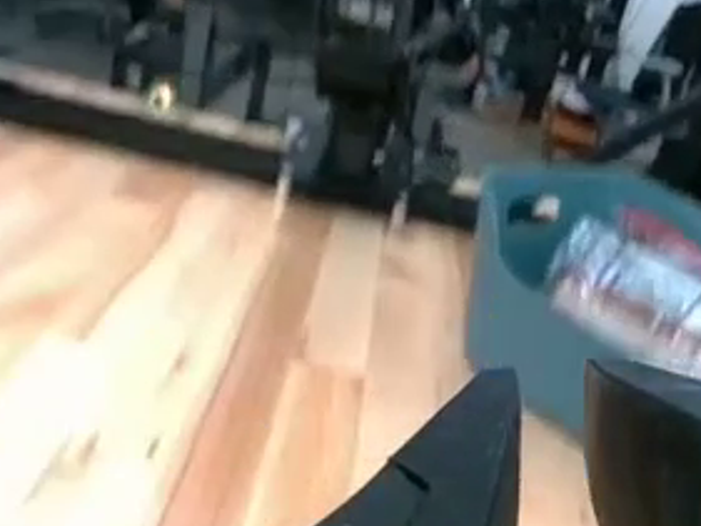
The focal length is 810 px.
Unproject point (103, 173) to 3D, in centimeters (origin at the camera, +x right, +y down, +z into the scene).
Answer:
(-22.4, -8.3, 78.7)

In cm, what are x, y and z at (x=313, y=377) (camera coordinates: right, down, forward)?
(-2.2, 7.3, 52.8)

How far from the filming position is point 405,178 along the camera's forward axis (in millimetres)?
786

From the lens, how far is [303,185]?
0.798 m

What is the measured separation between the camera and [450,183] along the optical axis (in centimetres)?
82.2

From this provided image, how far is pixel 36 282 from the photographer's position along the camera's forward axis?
1.887ft

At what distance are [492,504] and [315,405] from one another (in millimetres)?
432

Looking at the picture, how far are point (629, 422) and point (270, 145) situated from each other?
2.462 feet

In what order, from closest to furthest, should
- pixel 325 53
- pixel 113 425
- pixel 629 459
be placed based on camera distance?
1. pixel 629 459
2. pixel 113 425
3. pixel 325 53

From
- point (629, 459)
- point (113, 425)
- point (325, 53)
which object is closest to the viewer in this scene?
point (629, 459)

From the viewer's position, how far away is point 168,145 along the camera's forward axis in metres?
0.823

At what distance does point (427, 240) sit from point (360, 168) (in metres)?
0.102

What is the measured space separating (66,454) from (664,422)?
0.385 meters

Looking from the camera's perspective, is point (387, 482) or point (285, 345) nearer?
point (387, 482)

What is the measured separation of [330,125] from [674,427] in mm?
705

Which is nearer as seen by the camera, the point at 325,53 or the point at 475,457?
the point at 475,457

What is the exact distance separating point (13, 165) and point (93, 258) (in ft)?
0.612

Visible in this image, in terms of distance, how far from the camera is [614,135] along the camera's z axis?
79.1 cm

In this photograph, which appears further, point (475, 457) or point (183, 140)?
point (183, 140)

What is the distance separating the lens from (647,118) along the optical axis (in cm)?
78.4

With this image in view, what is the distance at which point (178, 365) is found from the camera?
510 millimetres

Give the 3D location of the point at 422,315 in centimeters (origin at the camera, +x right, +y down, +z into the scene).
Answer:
(6.0, 4.2, 65.1)

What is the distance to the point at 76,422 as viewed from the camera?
1.442 feet
